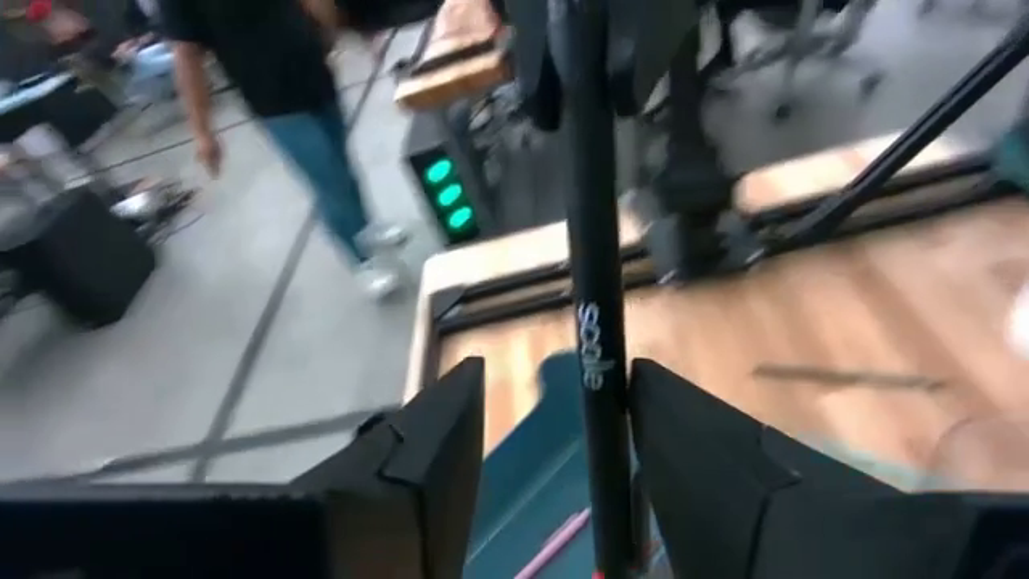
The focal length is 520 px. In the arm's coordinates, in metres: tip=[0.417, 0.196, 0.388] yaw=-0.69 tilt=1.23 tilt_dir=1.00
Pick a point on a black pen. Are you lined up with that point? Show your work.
Black pen: at (594, 306)
Spot straight below the gripper: below the image
Gap right in the image ≈ 0.011 m
Gap up in the image ≈ 0.003 m
Image right, in the arm's axes = (cos(yaw), sin(yaw)) = (cos(-0.69), sin(-0.69)) = (0.771, -0.637)
Image up, in the arm's axes = (-sin(yaw), cos(yaw)) = (0.637, 0.771)
Move = gap right × image right + gap up × image up = 0.011 × (0.771, -0.637) + 0.003 × (0.637, 0.771) = (0.010, -0.005) m
Target = tip + move = (0.417, 0.196) + (0.010, -0.005) = (0.427, 0.191) m
Distance to move = √(0.010² + (-0.005)²) = 0.011 m
Lined up (within 0.02 m)? 0.011 < 0.02, so yes
